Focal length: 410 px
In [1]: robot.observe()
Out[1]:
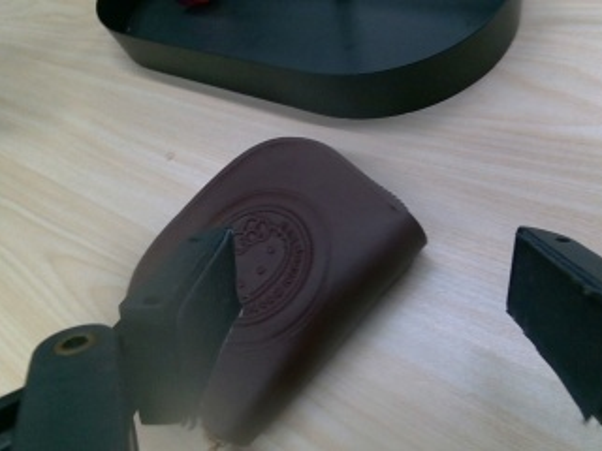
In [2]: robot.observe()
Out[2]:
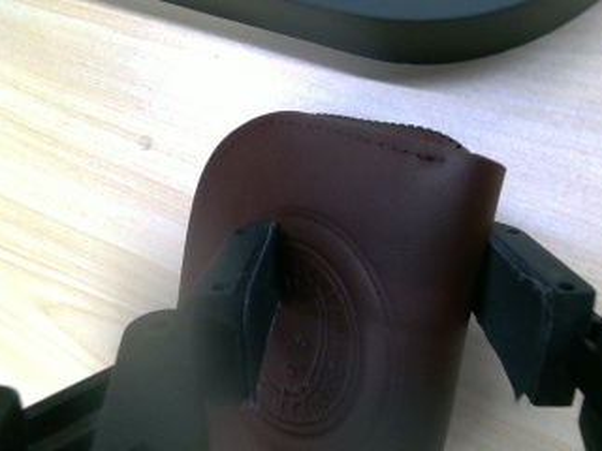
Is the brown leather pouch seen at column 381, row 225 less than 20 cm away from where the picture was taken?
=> Yes
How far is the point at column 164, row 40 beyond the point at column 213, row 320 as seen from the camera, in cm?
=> 9.1
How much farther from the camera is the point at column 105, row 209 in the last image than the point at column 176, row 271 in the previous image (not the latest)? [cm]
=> 9.0
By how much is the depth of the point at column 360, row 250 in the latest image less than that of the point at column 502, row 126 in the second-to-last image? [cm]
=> 9.6
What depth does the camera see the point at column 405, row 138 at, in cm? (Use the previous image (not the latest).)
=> 19.4
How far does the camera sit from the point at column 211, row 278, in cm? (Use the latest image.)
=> 7.5
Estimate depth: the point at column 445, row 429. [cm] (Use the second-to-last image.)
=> 13.2
